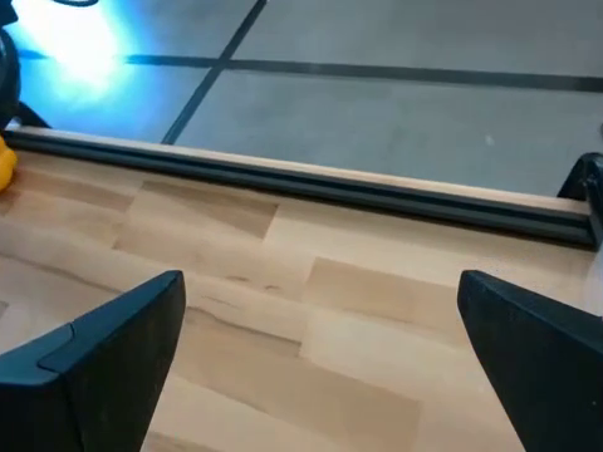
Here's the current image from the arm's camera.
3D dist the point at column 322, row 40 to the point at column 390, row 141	75.7 centimeters
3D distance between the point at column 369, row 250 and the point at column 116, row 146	33.7 centimeters
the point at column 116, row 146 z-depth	48.9 centimeters
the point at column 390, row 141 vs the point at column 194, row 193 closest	the point at column 194, row 193
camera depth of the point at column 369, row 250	35.4 centimeters
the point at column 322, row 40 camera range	197.2 centimeters
